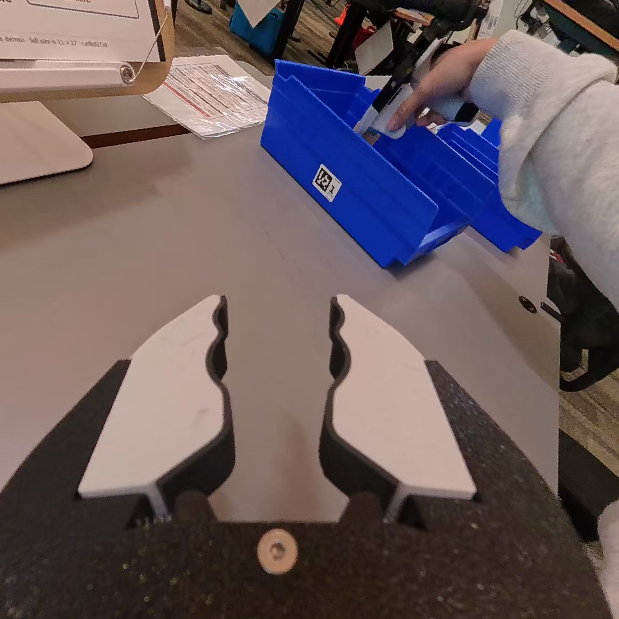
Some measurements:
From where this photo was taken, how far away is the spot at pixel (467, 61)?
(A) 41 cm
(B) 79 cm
(A) 41 cm
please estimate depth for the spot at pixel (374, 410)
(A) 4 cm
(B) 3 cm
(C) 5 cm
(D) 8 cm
(D) 8 cm
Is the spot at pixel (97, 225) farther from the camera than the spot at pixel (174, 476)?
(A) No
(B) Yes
(B) Yes
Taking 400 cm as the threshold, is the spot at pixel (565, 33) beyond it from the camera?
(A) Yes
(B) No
(B) No
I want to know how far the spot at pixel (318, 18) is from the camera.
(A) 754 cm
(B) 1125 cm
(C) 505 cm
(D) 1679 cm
(C) 505 cm
